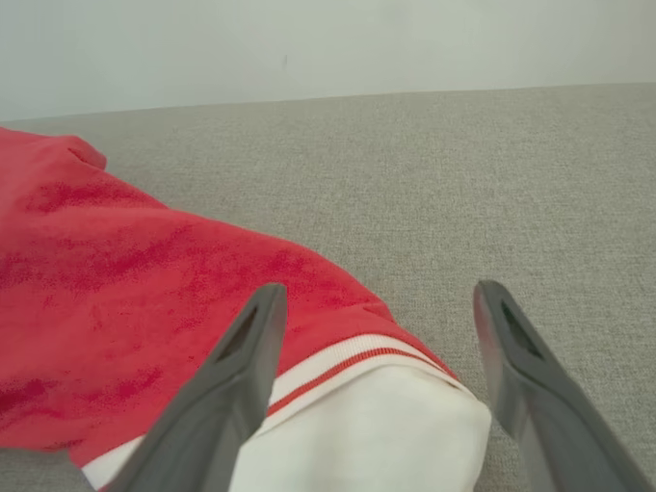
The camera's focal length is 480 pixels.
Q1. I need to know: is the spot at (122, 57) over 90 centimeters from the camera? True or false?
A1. False

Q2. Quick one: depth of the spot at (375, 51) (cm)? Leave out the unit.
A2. 59.9

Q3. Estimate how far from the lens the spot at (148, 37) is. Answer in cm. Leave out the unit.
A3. 64.3

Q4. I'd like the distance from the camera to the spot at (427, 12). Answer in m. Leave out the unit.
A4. 0.564

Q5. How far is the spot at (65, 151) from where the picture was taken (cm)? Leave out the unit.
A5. 24.8

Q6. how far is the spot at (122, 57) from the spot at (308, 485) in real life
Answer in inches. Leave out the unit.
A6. 25.8

